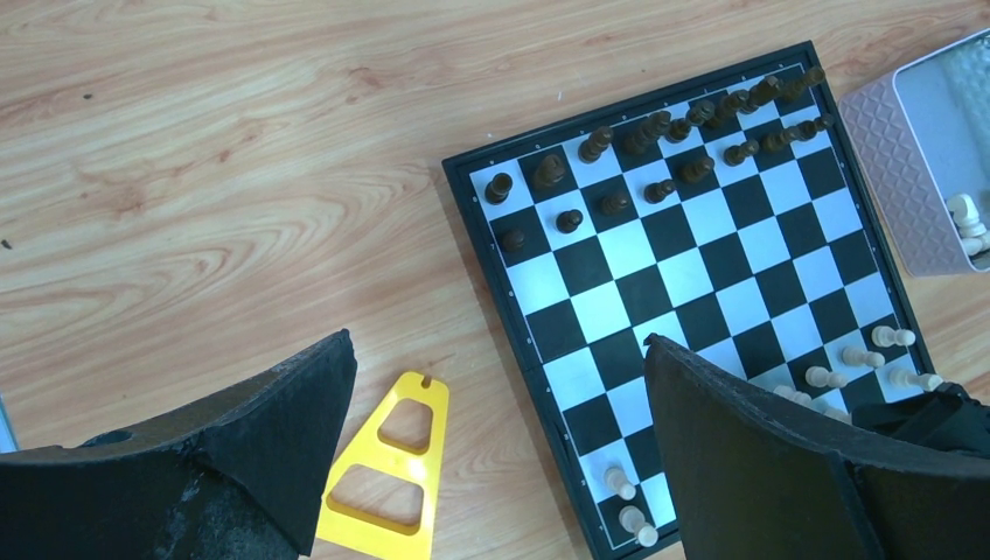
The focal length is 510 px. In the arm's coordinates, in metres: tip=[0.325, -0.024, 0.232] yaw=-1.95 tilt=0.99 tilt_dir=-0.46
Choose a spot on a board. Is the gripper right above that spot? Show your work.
Board: pixel (744, 268)
Going straight down, the gripper lands at: (462, 335)
Error right in the picture ≈ 0.212 m
Error up in the picture ≈ 0.052 m
Picture right, in the arm's axes = (cos(yaw), sin(yaw)) = (cos(-1.95), sin(-1.95)) = (-0.370, -0.929)
Picture up, in the arm's axes = (-sin(yaw), cos(yaw)) = (0.929, -0.370)
Move = error right × picture right + error up × picture up = 0.212 × (-0.370, -0.929) + 0.052 × (0.929, -0.370) = (-0.030, -0.216) m
New position = tip + move = (0.325, -0.024) + (-0.030, -0.216) = (0.295, -0.240) m
Distance to move = √((-0.030)² + (-0.216)²) = 0.218 m
Lined up (within 0.02 m)? 0.218 ≥ 0.02, so no
